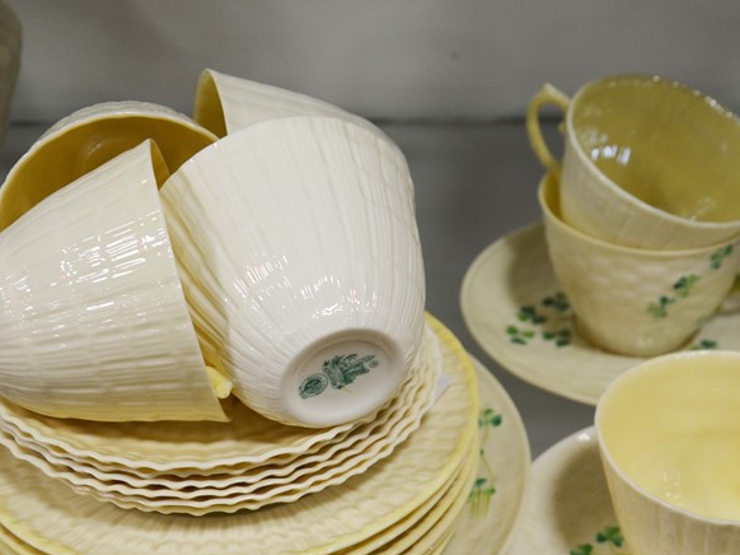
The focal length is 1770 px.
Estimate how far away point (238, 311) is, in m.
0.546
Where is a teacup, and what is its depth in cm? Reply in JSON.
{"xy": [735, 477], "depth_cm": 66.6}
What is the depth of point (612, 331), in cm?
73.3
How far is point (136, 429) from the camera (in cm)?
58.3
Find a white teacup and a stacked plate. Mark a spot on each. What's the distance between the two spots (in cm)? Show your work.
White teacup: pixel (301, 266), depth: about 54.5 cm
Stacked plate: pixel (229, 521), depth: about 57.7 cm
Difference across the image: about 8.5 cm
Depth difference = 57.7 - 54.5 = 3.2 cm
Distance = sqrt(difference across the image^2 + depth difference^2) = sqrt(8.5^2 + 3.2^2) = 9.1 cm
